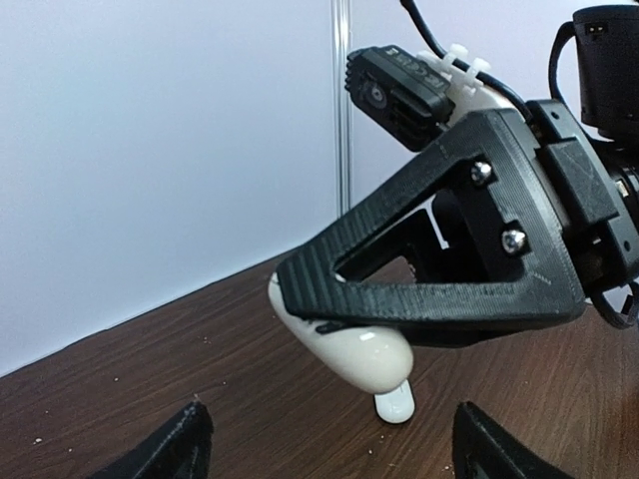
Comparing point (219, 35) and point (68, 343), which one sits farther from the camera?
point (219, 35)

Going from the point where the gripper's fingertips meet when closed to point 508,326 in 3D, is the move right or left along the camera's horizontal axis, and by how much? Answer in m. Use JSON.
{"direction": "right", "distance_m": 0.044}

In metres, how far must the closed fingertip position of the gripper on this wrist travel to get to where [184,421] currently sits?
0.044

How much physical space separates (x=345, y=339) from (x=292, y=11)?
0.766 meters

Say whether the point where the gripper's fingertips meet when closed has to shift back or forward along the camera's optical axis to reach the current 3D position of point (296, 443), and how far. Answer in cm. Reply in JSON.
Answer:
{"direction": "forward", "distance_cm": 20.1}

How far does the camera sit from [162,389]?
1.167 ft

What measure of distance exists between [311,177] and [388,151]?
0.631 feet

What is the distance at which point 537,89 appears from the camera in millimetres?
481

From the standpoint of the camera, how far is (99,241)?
451 mm

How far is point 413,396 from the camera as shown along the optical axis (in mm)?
345

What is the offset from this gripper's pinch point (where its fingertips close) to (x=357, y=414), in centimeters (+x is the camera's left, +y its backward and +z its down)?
(-3.0, -23.5, 12.2)

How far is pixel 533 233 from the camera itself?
0.246 ft

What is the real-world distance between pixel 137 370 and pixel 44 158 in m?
0.336

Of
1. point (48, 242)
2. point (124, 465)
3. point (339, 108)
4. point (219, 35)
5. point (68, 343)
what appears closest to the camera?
point (124, 465)

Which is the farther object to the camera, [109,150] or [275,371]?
[109,150]

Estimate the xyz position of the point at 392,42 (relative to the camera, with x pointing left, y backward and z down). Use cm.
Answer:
(-14.5, -64.8, -46.6)

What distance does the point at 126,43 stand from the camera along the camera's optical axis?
1.311 ft

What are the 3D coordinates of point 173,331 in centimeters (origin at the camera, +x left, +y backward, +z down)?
(23.6, -46.4, 12.5)

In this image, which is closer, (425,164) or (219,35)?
(425,164)

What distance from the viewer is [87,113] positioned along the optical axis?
15.37 inches

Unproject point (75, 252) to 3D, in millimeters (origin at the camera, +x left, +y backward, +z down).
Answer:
(394, -422, 5)

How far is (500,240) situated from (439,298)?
2.4 centimetres

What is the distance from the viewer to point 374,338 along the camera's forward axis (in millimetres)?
84

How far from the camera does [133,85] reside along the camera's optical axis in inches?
17.03

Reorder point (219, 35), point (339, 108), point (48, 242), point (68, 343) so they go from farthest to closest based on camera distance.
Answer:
point (339, 108), point (219, 35), point (68, 343), point (48, 242)

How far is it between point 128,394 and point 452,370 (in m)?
0.404

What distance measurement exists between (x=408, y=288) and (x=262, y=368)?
0.362 meters
